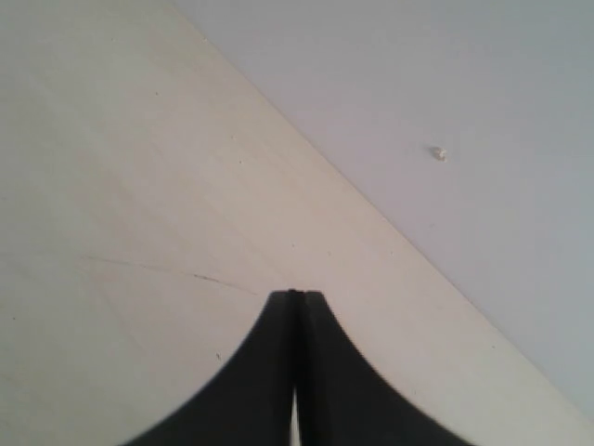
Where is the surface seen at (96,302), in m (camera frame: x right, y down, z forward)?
(-0.122, 0.061, 0.283)

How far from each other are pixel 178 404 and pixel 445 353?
38.2 centimetres

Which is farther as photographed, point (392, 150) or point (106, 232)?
point (392, 150)

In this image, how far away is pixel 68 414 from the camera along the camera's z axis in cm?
23.6

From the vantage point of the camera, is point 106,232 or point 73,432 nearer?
point 73,432

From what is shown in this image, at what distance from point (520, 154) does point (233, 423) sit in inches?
23.97

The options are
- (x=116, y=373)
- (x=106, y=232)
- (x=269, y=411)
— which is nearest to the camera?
(x=269, y=411)

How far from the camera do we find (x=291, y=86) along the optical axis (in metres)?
0.618

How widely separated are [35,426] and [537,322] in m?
0.694

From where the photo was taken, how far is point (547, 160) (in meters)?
0.581

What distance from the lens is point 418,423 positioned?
2.53 inches

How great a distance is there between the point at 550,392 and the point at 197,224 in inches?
25.98

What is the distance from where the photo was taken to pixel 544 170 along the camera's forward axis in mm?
588

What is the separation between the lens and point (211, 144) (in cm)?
47.2

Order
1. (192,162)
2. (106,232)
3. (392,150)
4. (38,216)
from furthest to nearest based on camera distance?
(392,150) > (192,162) > (106,232) > (38,216)

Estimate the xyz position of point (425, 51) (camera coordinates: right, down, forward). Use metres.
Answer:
(0.156, -0.181, 0.551)

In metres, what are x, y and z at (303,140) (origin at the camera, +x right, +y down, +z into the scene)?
(0.011, -0.086, 0.640)

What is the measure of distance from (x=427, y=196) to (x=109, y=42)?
1.467 feet

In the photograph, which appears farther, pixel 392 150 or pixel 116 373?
pixel 392 150

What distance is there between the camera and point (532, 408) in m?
0.643

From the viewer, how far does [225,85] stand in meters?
0.574

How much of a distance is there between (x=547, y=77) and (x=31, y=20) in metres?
0.533

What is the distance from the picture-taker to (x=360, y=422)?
6.4cm
